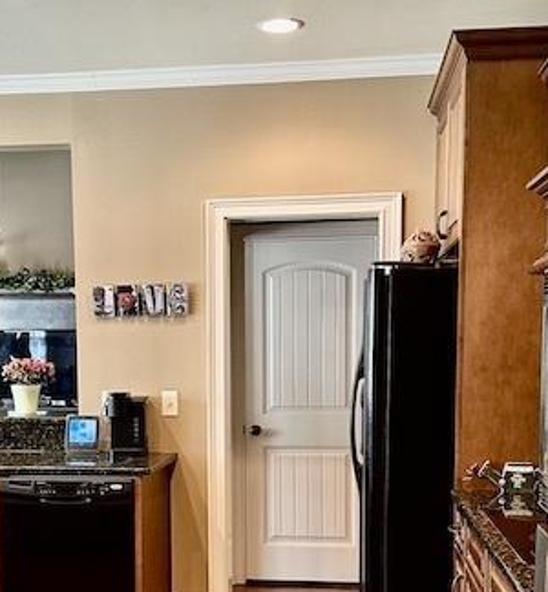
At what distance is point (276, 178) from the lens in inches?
155

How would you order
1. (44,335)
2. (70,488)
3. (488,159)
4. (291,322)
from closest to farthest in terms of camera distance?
1. (488,159)
2. (70,488)
3. (291,322)
4. (44,335)

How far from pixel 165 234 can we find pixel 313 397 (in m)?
1.34

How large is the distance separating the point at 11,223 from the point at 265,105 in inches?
176

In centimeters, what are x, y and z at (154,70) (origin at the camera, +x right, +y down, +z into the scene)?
(-56, -105, 388)

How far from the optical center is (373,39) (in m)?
3.50

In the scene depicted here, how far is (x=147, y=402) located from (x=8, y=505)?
2.60 ft

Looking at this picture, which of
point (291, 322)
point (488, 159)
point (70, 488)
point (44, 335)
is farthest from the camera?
point (44, 335)

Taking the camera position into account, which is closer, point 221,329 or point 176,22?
point 176,22

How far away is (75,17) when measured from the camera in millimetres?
3114

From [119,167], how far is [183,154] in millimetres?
316

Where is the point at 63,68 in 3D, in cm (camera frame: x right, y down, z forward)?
(-97, -105, 380)

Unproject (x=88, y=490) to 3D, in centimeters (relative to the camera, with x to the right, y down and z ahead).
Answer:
(-78, 82, 353)

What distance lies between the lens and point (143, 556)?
3.58m

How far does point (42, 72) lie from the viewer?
12.6ft

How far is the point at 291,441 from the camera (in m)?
4.76

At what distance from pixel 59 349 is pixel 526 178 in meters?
5.18

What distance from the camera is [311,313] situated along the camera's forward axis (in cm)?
469

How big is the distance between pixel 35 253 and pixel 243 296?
363 cm

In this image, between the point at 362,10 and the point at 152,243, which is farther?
the point at 152,243

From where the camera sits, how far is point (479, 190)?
2.95 m

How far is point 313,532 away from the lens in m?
4.79

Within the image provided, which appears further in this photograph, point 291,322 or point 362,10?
point 291,322
